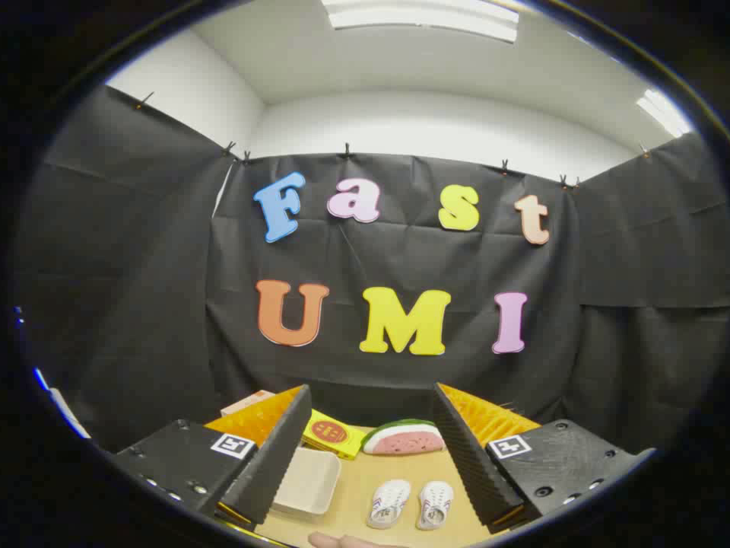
The photo places the spot at (473, 199) at a depth of 94 centimeters.
The spot at (330, 173) has a depth from the camera of 105 centimeters.
The scene depth at the spot at (309, 180) is 106 centimeters.
